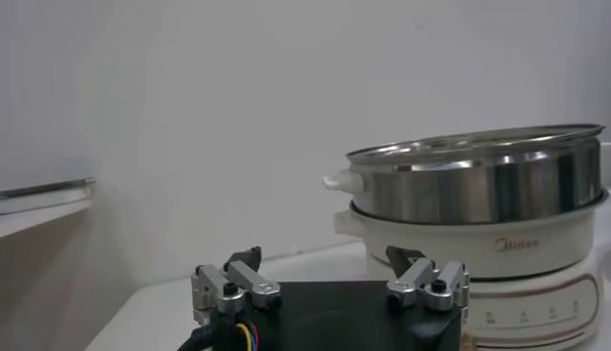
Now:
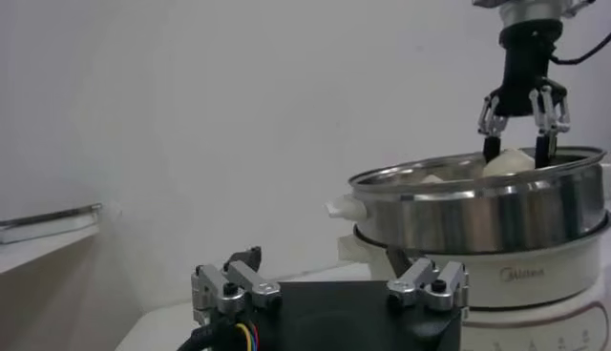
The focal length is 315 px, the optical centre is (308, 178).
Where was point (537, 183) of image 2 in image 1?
[534, 153]
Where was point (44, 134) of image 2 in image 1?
[34, 105]
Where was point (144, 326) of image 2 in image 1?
[138, 301]
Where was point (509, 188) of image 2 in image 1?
[506, 158]
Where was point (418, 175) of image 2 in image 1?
[415, 153]
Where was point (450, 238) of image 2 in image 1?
[446, 209]
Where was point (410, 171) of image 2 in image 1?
[408, 149]
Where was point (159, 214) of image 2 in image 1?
[154, 190]
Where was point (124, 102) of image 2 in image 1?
[118, 74]
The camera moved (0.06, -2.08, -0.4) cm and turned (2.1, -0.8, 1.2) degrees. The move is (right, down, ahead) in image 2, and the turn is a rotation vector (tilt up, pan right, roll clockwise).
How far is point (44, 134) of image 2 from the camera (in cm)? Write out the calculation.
Same point in image 1: (34, 105)
Lens distortion: small
Corrected for the turn = (34, 105) rotated by (-2.1, 0.8, -1.2) degrees = (42, 123)
Parallax in y = 123 - 134 = -11 px
Pixels from centre = 123 - 178 = -55 px
Depth = (focal length × move down - pixels from centre × move ahead) / parallax = (315 × (-2.08) - (-55) × (-0.4)) / (-11) = (-655.2 - 22) / (-11) = -677.2 / (-11) = 61.6 cm
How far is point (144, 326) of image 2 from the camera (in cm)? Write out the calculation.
Same point in image 1: (138, 301)
Lens distortion: small
Corrected for the turn = (138, 301) rotated by (-2.1, 0.8, -1.2) degrees = (144, 317)
Parallax in y = 317 - 326 = -9 px, too small to triangulate
Depth ≈ 60.0 cm
